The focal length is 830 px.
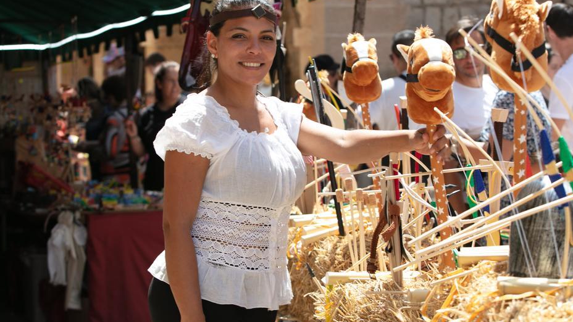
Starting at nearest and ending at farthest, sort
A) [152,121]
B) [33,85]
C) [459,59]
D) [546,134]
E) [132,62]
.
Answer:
[546,134]
[459,59]
[152,121]
[132,62]
[33,85]

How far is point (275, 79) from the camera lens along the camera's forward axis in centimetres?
458

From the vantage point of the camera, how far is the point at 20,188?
688 cm

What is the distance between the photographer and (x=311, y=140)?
7.74ft

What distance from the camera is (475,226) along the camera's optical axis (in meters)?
2.05

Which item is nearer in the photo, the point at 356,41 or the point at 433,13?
the point at 356,41

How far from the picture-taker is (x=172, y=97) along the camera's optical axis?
6227mm

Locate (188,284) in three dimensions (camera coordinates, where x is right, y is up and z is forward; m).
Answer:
(-0.24, -0.30, 2.03)

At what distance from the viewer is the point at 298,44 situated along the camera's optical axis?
26.9 ft

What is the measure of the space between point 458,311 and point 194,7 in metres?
3.02

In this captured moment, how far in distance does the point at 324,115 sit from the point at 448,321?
151 cm

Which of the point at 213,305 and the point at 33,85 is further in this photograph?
the point at 33,85

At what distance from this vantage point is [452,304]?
2.01m

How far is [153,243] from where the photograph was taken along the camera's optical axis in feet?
17.0

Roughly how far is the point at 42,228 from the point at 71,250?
1105 millimetres

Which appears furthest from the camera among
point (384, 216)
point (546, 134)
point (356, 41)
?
point (356, 41)

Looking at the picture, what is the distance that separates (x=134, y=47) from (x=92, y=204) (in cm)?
298

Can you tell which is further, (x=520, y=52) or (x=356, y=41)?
(x=356, y=41)

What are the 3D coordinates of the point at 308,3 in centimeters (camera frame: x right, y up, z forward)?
(22, 158, 831)

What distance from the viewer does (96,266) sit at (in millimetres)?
5091

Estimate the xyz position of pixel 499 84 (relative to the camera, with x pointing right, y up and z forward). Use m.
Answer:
(0.56, 0.20, 2.17)

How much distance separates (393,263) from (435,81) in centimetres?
56

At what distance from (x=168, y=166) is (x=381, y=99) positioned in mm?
2984
